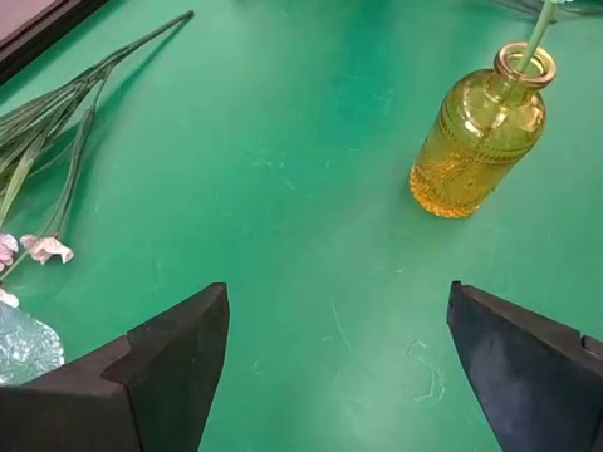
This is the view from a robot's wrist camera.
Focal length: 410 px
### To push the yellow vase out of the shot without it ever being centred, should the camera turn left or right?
Left.

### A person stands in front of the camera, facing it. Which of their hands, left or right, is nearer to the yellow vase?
Left.

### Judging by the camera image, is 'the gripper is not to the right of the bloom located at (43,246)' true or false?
False.

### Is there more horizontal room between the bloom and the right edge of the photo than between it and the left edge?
Yes.

